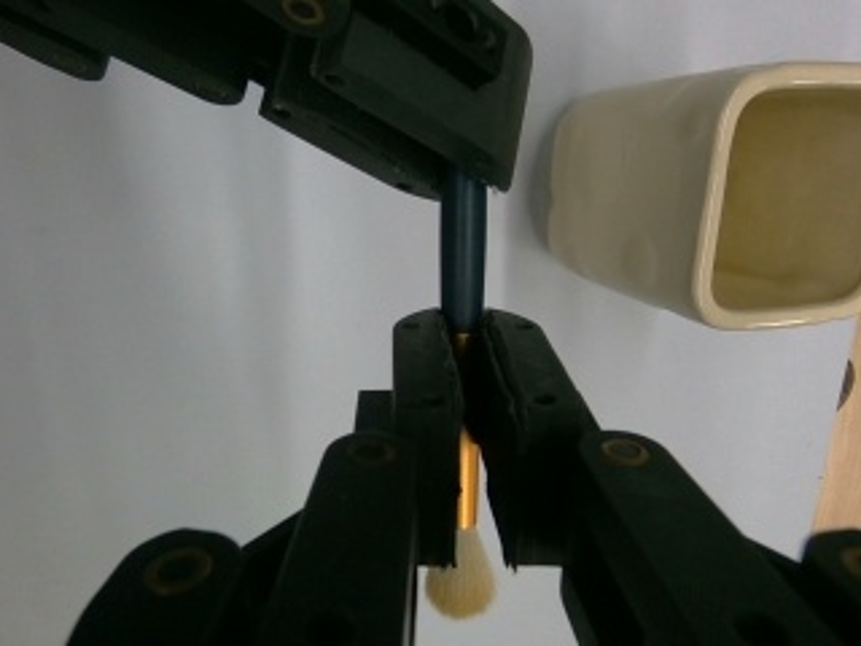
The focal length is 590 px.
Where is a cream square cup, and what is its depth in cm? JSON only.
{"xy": [741, 243], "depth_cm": 25.3}
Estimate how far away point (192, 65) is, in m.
0.09
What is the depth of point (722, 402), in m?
0.34
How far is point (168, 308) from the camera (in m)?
0.25
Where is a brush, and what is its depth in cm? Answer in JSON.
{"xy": [461, 208], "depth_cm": 8.8}
